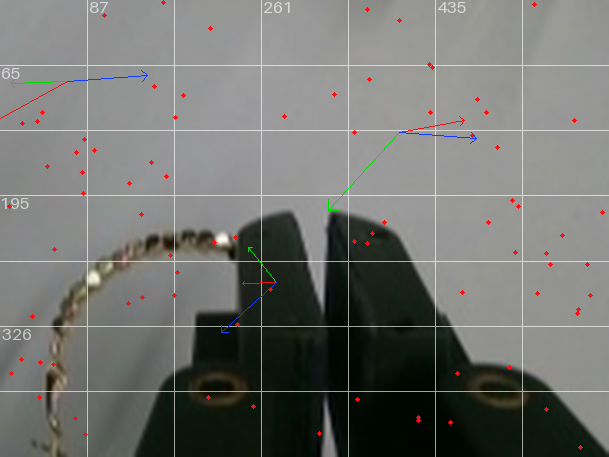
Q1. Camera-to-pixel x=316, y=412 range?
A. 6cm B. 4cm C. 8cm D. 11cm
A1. C

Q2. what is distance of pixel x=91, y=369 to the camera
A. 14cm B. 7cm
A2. A

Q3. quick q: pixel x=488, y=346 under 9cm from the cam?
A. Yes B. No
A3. B

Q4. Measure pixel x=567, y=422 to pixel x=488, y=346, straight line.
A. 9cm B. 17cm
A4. A

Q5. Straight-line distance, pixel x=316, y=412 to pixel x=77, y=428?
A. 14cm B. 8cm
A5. B

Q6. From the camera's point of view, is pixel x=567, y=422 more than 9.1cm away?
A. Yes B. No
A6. B

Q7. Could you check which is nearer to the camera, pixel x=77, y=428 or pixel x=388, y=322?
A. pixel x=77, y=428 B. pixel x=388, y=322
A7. B

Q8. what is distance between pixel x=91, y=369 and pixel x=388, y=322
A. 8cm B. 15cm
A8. A

